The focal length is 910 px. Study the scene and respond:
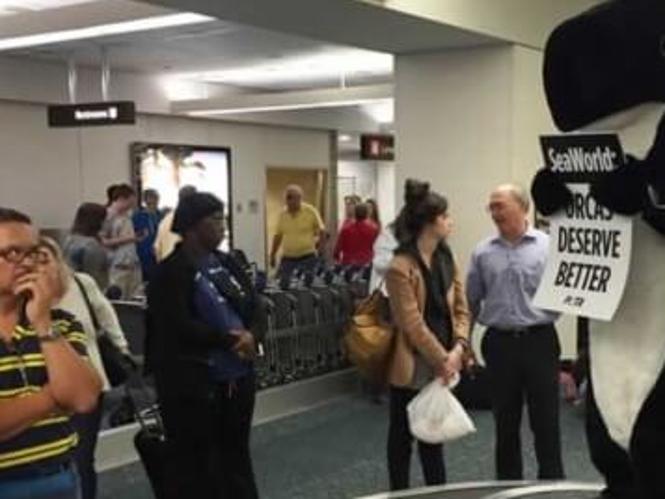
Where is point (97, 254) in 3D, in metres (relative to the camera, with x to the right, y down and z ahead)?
(-1.41, 0.03, 5.68)

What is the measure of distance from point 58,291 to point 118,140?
442 inches

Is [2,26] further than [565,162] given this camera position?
Yes

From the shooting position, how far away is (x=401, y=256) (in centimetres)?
393

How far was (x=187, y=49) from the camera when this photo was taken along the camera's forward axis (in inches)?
425

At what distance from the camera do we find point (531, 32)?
6937mm

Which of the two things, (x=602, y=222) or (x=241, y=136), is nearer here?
(x=602, y=222)

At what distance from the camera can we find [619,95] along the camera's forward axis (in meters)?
2.02

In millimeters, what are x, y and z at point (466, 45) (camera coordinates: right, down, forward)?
(1011, -1530, 6900)

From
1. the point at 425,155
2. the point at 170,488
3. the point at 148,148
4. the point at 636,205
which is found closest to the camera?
the point at 636,205

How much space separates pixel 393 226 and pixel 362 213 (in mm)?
5622

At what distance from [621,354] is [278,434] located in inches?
162

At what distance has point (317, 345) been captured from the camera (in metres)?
7.04

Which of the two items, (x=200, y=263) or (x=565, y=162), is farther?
(x=200, y=263)

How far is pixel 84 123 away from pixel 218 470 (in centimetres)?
702

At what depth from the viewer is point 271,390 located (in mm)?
6444

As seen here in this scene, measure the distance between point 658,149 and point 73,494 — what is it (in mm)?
1562

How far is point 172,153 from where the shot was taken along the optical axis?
45.6 ft

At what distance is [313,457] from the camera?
17.6 ft

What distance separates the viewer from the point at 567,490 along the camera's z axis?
2.54 meters

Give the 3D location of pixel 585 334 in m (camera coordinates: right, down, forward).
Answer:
(0.68, 0.23, 2.41)

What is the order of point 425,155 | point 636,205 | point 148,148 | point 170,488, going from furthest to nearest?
point 148,148 > point 425,155 > point 170,488 > point 636,205

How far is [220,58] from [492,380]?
829 cm
